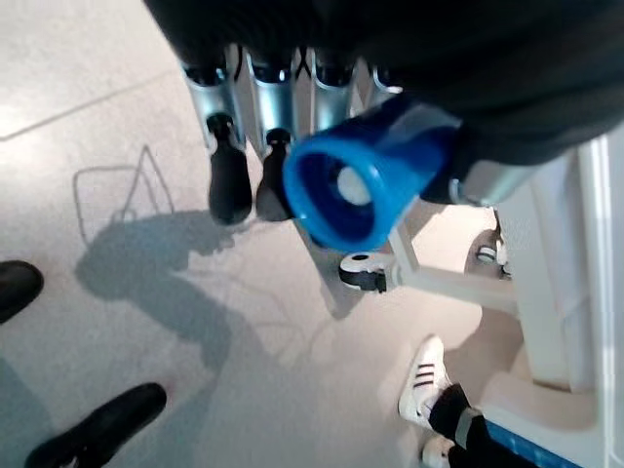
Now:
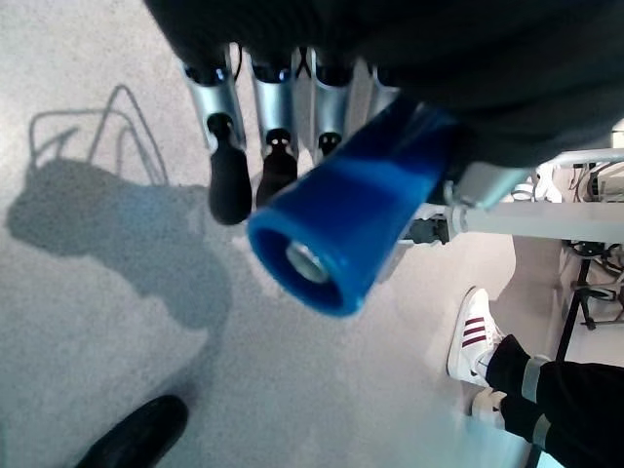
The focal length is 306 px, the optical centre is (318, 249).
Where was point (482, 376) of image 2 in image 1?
[426, 418]
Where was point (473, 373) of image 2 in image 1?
[418, 414]
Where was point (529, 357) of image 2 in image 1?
[468, 406]
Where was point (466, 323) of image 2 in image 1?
[419, 367]
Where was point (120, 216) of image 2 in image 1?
[145, 249]
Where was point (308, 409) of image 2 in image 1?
[262, 415]
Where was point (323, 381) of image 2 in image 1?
[278, 395]
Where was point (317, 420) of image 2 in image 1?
[268, 427]
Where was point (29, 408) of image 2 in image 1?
[59, 372]
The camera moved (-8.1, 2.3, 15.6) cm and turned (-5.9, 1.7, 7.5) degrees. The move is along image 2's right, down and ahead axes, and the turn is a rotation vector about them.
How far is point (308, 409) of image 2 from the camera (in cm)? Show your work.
Match in image 1: (262, 415)
Lens distortion: small
Corrected for the turn = (262, 415) rotated by (5.9, -1.7, -7.5) degrees = (275, 383)
Shift in x = 275 − 308 = -33 px
Pixels from centre = 275 − 318 = -43 px
Depth = (focal length × move right − pixels from centre × move ahead) ÷ shift = (306 × (-8.1) − (-43) × 15.6) ÷ (-33) = (-2478.6 − (-670.8)) ÷ (-33) = -1807.8 ÷ (-33) = 54.8 cm
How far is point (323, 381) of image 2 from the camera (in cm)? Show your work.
Match in image 1: (278, 395)
Lens distortion: small
Corrected for the turn = (278, 395) rotated by (5.9, -1.7, -7.5) degrees = (287, 363)
Shift in x = 287 − 323 = -36 px
Pixels from centre = 287 − 318 = -31 px
Depth = (focal length × move right − pixels from centre × move ahead) ÷ shift = (306 × (-8.1) − (-31) × 15.6) ÷ (-36) = (-2478.6 − (-483.6)) ÷ (-36) = -1995 ÷ (-36) = 55.4 cm
